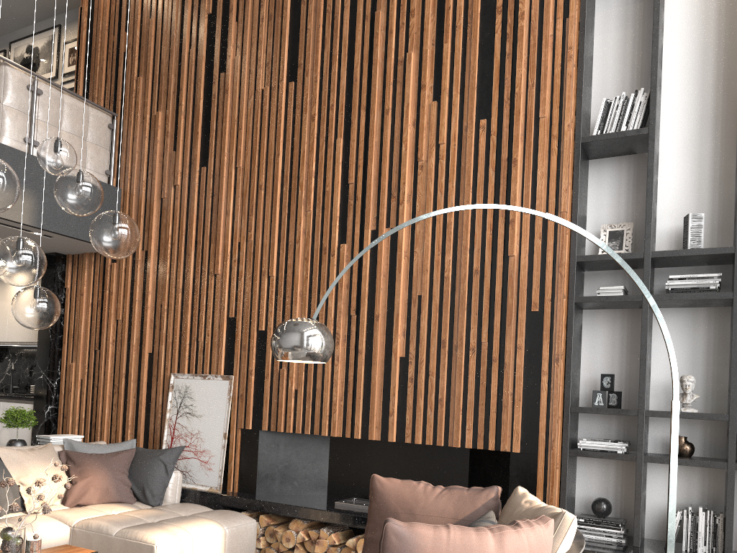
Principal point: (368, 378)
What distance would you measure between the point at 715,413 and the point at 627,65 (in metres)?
2.54

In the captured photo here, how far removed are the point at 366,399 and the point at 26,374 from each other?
4.93 m

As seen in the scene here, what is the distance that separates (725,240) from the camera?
13.6 feet

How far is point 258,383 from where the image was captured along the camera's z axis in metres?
5.32

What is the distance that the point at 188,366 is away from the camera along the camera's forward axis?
5.70 m

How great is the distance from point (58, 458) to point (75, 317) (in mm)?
1999

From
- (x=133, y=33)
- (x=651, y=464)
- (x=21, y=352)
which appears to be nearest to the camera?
(x=651, y=464)

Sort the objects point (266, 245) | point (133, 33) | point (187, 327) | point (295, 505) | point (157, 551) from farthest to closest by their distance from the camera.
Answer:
point (133, 33) → point (187, 327) → point (266, 245) → point (295, 505) → point (157, 551)

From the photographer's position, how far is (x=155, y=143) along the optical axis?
235 inches

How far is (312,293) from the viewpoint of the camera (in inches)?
200

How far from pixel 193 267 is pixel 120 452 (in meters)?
1.76

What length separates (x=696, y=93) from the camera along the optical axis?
14.0 ft

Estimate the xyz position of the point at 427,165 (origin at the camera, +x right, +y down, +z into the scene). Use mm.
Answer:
(434, -1581, 4658)

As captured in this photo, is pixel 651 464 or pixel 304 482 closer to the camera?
pixel 651 464

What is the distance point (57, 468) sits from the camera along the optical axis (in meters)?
4.85

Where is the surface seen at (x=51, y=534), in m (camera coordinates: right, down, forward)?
(-2.12, 1.04, 4.22)

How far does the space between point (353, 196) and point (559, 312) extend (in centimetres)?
188

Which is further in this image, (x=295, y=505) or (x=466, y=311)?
(x=295, y=505)

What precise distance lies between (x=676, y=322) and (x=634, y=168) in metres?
1.13

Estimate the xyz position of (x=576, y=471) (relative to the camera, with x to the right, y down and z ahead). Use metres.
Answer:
(1.49, 0.66, 4.53)

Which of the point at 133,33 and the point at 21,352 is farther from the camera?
the point at 21,352

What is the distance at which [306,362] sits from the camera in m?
3.32

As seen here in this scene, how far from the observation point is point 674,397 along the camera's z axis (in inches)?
121
